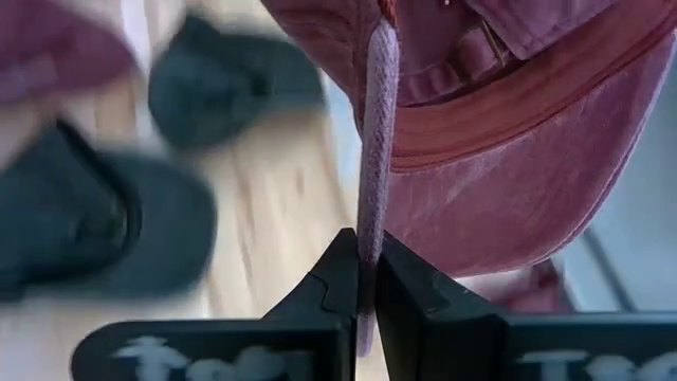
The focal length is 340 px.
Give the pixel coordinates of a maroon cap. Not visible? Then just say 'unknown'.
<372, 227>
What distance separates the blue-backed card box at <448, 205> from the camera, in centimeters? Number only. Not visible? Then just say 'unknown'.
unknown
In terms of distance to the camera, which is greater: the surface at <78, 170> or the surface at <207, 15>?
surface at <207, 15>
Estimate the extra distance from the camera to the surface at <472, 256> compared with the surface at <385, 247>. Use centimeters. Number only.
8.3
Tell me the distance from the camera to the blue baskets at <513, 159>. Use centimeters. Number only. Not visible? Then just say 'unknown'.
unknown
